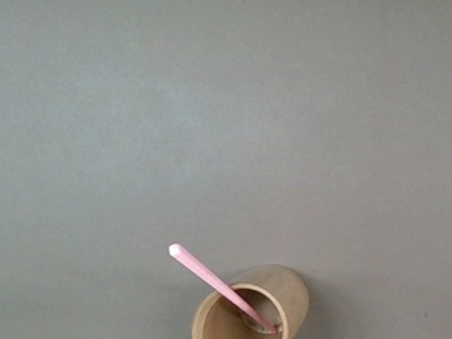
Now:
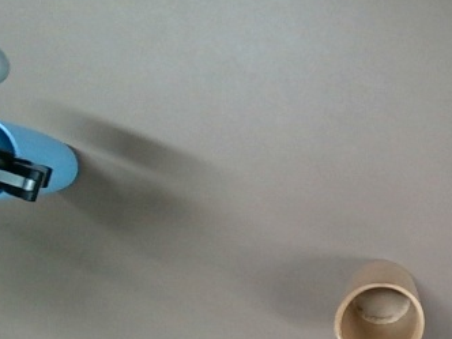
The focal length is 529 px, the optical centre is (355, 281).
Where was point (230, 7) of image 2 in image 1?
[13, 73]
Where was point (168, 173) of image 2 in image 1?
[19, 257]
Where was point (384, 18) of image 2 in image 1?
[162, 24]
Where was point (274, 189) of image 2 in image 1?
[125, 235]
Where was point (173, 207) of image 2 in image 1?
[37, 289]
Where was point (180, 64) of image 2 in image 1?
out of view
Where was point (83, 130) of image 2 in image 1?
out of view
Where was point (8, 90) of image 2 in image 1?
out of view
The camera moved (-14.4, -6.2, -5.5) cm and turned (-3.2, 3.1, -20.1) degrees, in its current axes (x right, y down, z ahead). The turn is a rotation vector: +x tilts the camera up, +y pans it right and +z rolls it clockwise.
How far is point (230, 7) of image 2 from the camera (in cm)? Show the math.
Same point in image 1: (13, 73)
Lens distortion: too large to triangulate
Depth by eye ≈ 55.5 cm
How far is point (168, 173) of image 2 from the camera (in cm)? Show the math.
Same point in image 1: (19, 257)
Lens distortion: too large to triangulate
Depth by eye ≈ 59.4 cm
